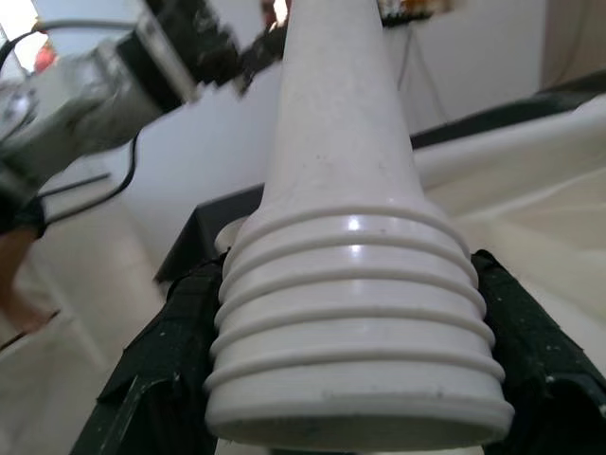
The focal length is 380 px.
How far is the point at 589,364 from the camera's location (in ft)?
0.197

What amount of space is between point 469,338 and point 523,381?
1.2cm

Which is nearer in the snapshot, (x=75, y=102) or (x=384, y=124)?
(x=384, y=124)

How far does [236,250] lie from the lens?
71 millimetres

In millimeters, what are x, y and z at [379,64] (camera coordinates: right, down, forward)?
(20, -40, 97)

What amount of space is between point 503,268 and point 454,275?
0.023m

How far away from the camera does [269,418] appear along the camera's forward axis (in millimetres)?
54

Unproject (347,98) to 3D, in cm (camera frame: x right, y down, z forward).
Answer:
(1.0, -2.7, 8.4)

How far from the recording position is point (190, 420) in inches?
2.43

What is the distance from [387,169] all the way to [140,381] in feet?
0.181

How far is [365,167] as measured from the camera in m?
0.071

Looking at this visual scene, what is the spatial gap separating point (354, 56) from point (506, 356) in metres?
0.075

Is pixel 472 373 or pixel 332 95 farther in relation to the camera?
pixel 332 95

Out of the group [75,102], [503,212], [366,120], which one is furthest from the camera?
[503,212]

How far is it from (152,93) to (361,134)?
18.9 centimetres

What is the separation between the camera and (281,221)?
0.064 m

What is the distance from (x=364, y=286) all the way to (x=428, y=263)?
12 millimetres

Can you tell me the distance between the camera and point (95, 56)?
0.224 meters

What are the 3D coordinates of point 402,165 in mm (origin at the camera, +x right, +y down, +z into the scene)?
(20, -11, 76)

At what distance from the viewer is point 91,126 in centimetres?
22.4

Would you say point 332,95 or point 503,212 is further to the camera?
point 503,212

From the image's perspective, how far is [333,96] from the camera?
8.5 cm

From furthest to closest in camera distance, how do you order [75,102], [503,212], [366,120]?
[503,212]
[75,102]
[366,120]
